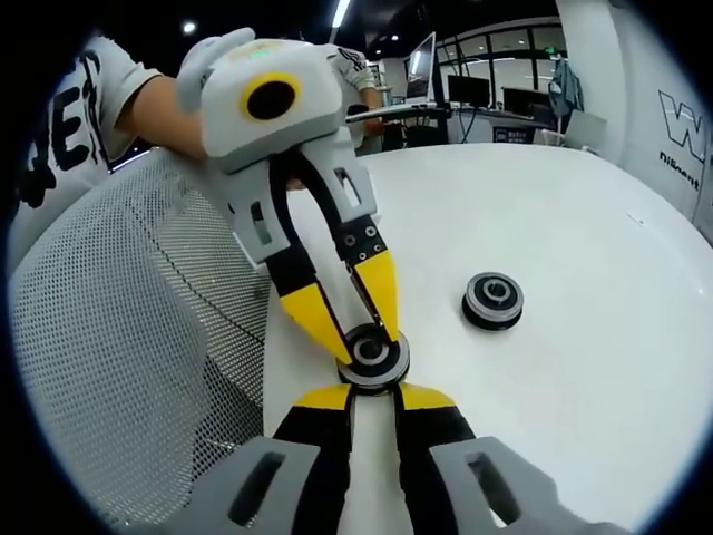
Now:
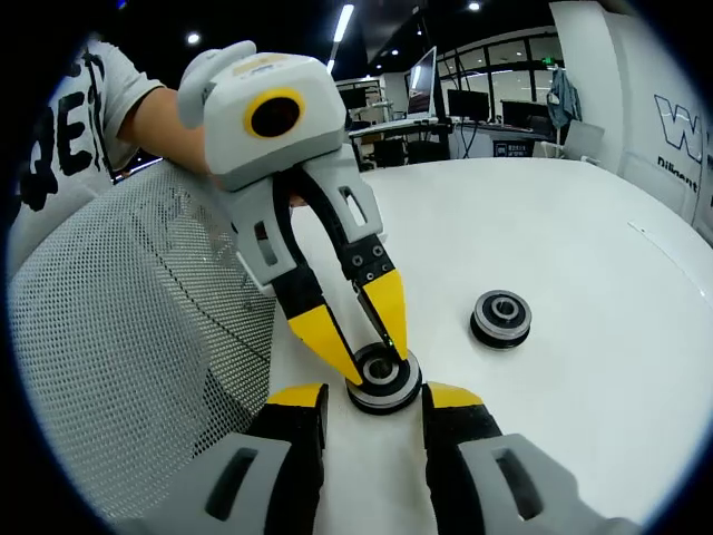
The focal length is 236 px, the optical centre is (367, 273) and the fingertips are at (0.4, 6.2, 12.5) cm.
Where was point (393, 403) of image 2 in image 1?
[381, 384]
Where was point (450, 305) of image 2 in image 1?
[443, 286]
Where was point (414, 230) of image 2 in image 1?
[410, 213]
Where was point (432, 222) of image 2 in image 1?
[428, 205]
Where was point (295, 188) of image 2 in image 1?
[292, 171]
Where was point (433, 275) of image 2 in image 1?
[427, 257]
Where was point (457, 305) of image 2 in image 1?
[449, 286]
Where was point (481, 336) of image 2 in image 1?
[472, 317]
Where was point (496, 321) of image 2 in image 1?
[487, 303]
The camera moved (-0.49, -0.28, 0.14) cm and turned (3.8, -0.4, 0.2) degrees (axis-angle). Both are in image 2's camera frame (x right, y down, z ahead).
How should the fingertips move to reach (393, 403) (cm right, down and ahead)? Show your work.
In image 1: (381, 384)
Lens distortion: too large to triangulate
Depth ≈ 10.7 cm
Right of the camera ≈ 1.3 cm
Down from the camera ≈ 6.6 cm
Offset = (right, down, depth) - fingertips = (1.3, 6.6, 10.7) - (0.4, 6.2, 12.5) = (0.9, 0.4, -1.8) cm
Between the fingers? yes
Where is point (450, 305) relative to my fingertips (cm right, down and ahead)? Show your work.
In image 1: (443, 286)
Lens distortion: small
With the camera's turn undone = (443, 286) rotated by (-3.8, 0.4, -0.2) degrees = (445, 302)
Parallax in x = 445 - 450 = -5 px, too small to triangulate
Depth ≈ 17.1 cm
Right of the camera ≈ 6.3 cm
Down from the camera ≈ 2.5 cm
Offset = (right, down, depth) - fingertips = (6.3, 2.5, 17.1) - (0.4, 6.2, 12.5) = (5.9, -3.7, 4.6) cm
Between the fingers? no
